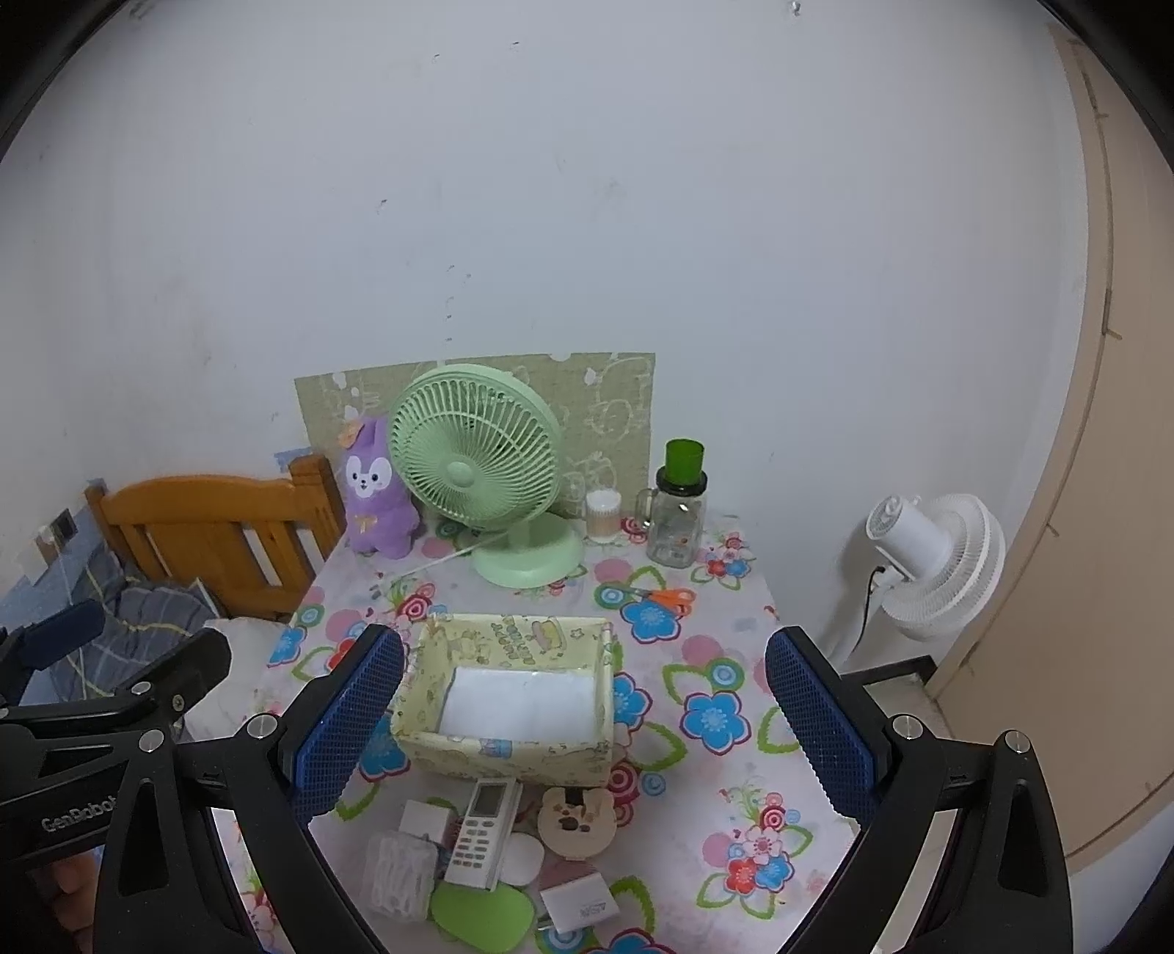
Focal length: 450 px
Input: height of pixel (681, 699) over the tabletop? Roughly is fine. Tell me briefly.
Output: Its height is 0 cm.
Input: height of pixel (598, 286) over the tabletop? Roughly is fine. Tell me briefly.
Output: Its height is 38 cm.
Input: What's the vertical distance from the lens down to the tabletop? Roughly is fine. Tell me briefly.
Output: It's 45 cm up.
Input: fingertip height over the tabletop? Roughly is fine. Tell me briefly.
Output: The tips are 35 cm up.
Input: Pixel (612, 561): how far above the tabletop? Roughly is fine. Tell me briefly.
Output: It's 0 cm up.
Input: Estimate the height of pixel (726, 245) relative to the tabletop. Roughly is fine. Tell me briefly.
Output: Its height is 45 cm.
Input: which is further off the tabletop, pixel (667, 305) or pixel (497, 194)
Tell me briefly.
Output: It's pixel (497, 194).
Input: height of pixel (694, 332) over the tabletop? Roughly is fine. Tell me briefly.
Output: Its height is 31 cm.
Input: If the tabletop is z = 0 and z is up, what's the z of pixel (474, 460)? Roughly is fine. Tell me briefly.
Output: It's 23 cm up.
